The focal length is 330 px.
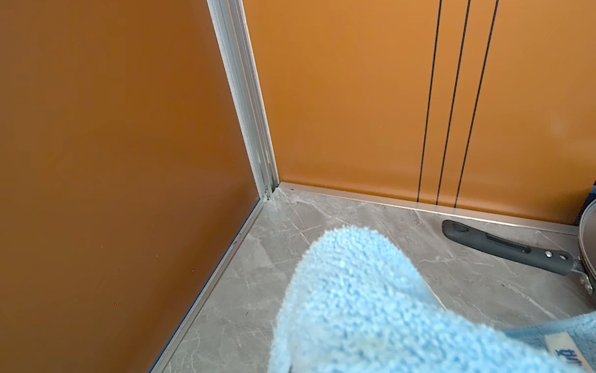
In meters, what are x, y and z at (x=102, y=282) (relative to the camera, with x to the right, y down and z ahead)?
(-0.246, 0.114, 0.437)

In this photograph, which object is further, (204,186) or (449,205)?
(449,205)

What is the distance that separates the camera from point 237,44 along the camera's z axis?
1.960 ft

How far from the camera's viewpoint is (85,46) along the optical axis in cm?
38.1

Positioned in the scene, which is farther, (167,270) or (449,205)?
(449,205)

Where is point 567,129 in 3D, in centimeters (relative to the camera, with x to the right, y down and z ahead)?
(42.1, -8.3, 48.7)

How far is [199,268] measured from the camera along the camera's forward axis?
612 millimetres

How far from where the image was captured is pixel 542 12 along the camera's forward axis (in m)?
0.418

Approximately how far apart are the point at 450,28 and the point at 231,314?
52.4cm

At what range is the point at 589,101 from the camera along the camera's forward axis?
45.4 centimetres

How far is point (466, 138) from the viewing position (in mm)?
557

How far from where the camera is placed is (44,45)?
345 mm

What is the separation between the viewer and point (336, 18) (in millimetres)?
526

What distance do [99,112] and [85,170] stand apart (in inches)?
2.60

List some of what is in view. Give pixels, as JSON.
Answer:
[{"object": "pale label", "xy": [567, 352]}]

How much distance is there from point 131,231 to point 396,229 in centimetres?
43.3

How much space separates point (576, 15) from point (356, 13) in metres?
0.293

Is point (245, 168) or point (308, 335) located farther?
point (245, 168)
